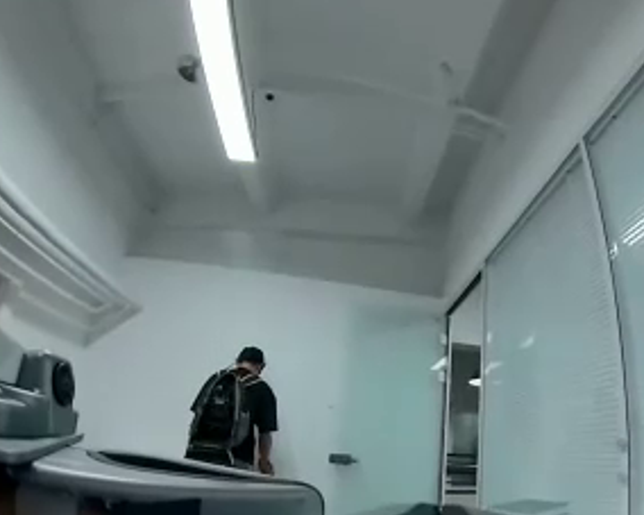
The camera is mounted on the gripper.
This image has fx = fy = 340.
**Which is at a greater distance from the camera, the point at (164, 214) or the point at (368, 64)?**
The point at (164, 214).

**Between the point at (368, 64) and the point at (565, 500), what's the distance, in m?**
2.85 metres.

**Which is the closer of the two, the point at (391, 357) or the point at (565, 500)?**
The point at (565, 500).

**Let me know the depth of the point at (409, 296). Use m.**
3.15 metres.

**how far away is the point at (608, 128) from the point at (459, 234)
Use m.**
1.98 metres.

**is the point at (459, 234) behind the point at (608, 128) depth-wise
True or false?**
True.

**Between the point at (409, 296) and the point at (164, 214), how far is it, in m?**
2.75 metres.

